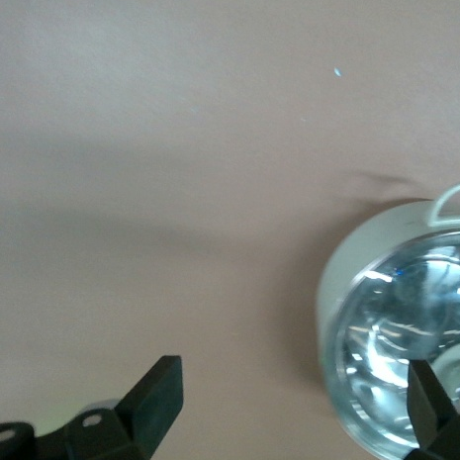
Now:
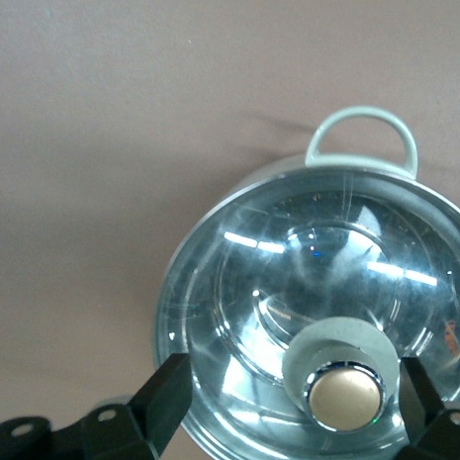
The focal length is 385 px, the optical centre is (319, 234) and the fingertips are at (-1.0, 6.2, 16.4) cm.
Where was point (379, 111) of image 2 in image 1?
out of view
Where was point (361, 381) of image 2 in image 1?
out of view
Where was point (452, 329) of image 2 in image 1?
out of view
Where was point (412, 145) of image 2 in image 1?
out of view
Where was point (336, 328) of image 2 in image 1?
out of view
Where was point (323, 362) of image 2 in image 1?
out of view
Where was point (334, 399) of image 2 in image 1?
out of view
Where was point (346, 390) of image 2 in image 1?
out of view
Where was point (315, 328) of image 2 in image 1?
[452, 351]
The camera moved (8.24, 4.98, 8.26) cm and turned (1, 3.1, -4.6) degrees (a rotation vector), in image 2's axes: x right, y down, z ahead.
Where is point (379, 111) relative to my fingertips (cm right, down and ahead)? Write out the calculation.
In image 1: out of view, so can't triangulate
Depth by eye ≈ 23.4 cm
Right of the camera = (x − centre x) × depth / focal length = (379 − 319) × 23.4 / 385 = 3.6 cm
Down from the camera = (y − centre y) × depth / focal length = (111 − 234) × 23.4 / 385 = -7.5 cm
From the fingertips = (right, down, depth) − fingertips = (3.6, -7.5, 23.4) − (-1.0, 6.2, 16.4) = (4.6, -13.7, 7.0) cm
Between the fingers? no
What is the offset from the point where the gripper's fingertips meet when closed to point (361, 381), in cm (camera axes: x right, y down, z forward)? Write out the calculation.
In image 1: out of view, so can't triangulate
Depth by eye ≈ 19.6 cm
Right of the camera = (x − centre x) × depth / focal length = (361 − 319) × 19.6 / 385 = 2.1 cm
Down from the camera = (y − centre y) × depth / focal length = (381 − 234) × 19.6 / 385 = 7.5 cm
From the fingertips = (right, down, depth) − fingertips = (2.1, 7.5, 19.6) − (-1.0, 6.2, 16.4) = (3.1, 1.3, 3.2) cm
Between the fingers? no
